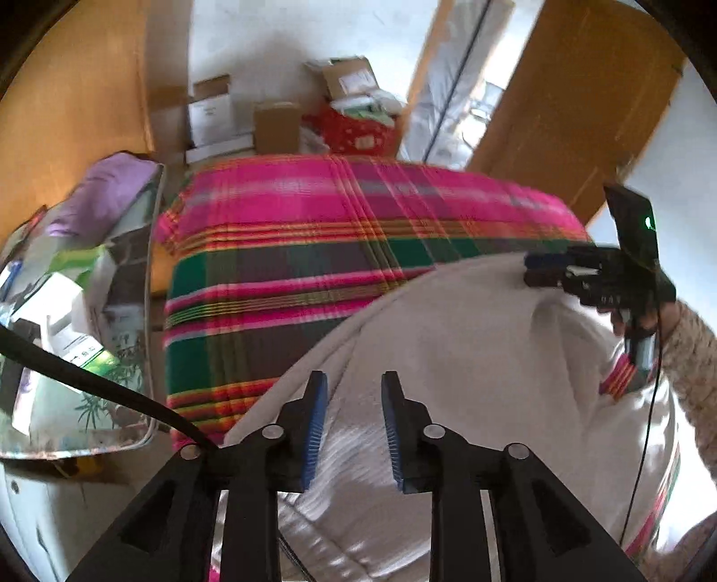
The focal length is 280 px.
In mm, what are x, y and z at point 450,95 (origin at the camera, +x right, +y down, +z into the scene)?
(584, -1325, 1280)

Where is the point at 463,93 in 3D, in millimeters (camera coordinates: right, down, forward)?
(684, -1371, 1277)

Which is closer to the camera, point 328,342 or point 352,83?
point 328,342

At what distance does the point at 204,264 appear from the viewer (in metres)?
0.200

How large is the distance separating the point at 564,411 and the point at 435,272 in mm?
176

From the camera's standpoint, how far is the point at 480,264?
26.1cm

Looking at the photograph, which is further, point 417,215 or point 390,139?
point 390,139

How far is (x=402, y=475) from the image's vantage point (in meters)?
0.067

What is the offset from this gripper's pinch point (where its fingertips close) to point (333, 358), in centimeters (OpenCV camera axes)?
(-1.4, -0.3, 4.3)

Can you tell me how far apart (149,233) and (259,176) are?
250mm

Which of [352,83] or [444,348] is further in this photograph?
[352,83]

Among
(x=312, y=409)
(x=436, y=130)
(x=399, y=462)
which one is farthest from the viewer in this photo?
(x=436, y=130)

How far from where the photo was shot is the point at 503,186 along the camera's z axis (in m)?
0.425

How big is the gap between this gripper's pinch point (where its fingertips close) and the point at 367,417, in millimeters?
36

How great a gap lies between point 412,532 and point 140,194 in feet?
2.142

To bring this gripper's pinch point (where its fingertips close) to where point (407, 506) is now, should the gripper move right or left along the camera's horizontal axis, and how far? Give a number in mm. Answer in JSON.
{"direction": "right", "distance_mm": 30}

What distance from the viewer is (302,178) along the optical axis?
289 millimetres

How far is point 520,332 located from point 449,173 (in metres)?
0.293

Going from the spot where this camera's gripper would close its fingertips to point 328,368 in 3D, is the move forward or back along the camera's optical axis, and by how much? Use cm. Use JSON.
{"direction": "forward", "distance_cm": 3.8}

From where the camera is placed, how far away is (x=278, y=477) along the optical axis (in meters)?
0.067

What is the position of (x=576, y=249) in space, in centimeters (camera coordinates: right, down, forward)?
(25.6, -6.8, 24.2)

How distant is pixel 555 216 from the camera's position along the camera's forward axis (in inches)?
17.13

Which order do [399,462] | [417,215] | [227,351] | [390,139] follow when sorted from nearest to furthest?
[399,462] < [227,351] < [417,215] < [390,139]

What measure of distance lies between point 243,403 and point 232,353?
0.035 meters

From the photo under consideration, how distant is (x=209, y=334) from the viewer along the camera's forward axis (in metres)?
0.173

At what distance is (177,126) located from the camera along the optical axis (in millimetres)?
625

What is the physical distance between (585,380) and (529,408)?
0.092 m
